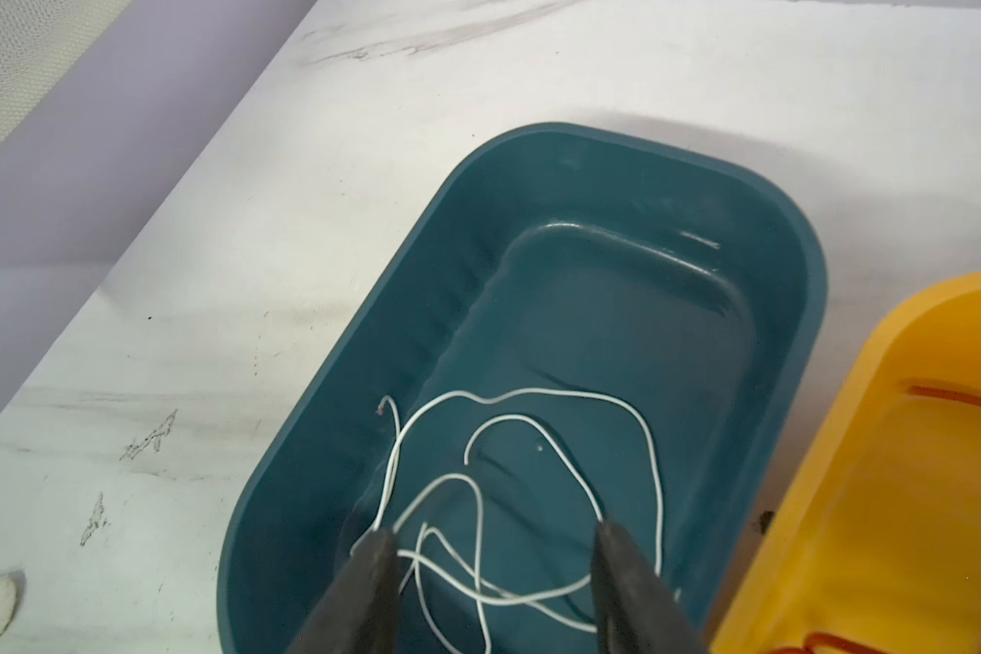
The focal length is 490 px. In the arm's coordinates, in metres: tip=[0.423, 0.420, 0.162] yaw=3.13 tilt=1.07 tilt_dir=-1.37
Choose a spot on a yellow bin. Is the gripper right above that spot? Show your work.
Yellow bin: at (941, 524)
Going straight down, the gripper lands at: (601, 576)
Error right in the picture ≈ 0.119 m
Error up in the picture ≈ 0.012 m
Picture right, in the arm's axes = (cos(yaw), sin(yaw)) = (cos(3.13), sin(3.13)) = (-1.000, 0.012)
Picture up, in the arm's axes = (-sin(yaw), cos(yaw)) = (-0.012, -1.000)
Move = error right × picture right + error up × picture up = 0.119 × (-1.000, 0.012) + 0.012 × (-0.012, -1.000) = (-0.119, -0.011) m
New position = tip + move = (0.423, 0.420) + (-0.119, -0.011) = (0.304, 0.409) m
Length of the move = √((-0.119)² + (-0.011)²) = 0.120 m
Lined up (within 0.02 m)? 0.120 ≥ 0.02, so no
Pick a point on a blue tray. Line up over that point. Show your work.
Blue tray: at (606, 262)
Going straight down, the gripper lands at: (601, 576)
Error right in the picture ≈ 0.021 m
Error up in the picture ≈ 0.133 m
Picture right, in the arm's axes = (cos(yaw), sin(yaw)) = (cos(3.13), sin(3.13)) = (-1.000, 0.012)
Picture up, in the arm's axes = (-sin(yaw), cos(yaw)) = (-0.012, -1.000)
Move = error right × picture right + error up × picture up = 0.021 × (-1.000, 0.012) + 0.133 × (-0.012, -1.000) = (-0.023, -0.133) m
New position = tip + move = (0.423, 0.420) + (-0.023, -0.133) = (0.400, 0.287) m
Length of the move = √((-0.023)² + (-0.133)²) = 0.135 m
Already lined up (within 0.02 m)? 0.135 ≥ 0.02, so no
